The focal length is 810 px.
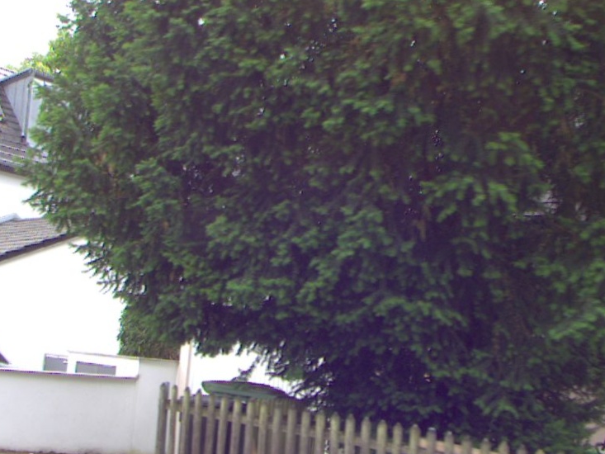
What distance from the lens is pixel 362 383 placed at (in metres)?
7.16

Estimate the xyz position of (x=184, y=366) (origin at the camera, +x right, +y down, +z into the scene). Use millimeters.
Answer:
(-1986, 2252, 13487)

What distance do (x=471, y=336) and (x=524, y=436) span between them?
1005mm

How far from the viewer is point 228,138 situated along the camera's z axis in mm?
6218

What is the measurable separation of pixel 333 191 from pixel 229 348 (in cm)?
146

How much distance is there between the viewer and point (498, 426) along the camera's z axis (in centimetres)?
681

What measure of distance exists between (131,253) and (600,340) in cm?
346

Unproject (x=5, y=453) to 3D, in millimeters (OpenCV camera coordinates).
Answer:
(-3765, 2744, 10005)

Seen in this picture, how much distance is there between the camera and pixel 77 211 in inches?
242

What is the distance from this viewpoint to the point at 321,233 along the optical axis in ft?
18.3

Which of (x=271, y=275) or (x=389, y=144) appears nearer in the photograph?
(x=389, y=144)

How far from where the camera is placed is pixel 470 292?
20.1 feet

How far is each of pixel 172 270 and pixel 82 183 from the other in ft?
3.40

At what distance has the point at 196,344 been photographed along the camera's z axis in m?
7.27

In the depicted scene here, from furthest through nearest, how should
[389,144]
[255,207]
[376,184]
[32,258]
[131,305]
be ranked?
[32,258]
[131,305]
[255,207]
[376,184]
[389,144]

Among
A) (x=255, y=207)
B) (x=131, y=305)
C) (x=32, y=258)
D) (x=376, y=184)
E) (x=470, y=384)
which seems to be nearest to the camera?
(x=376, y=184)

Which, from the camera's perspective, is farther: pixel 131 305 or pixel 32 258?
pixel 32 258

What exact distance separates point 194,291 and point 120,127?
143 centimetres

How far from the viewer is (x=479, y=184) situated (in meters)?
4.86

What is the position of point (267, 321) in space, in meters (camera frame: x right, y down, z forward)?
(-0.28, 0.73, 6.52)

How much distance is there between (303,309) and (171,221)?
113 centimetres

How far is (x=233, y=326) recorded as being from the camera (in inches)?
293

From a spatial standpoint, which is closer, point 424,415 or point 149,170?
point 149,170
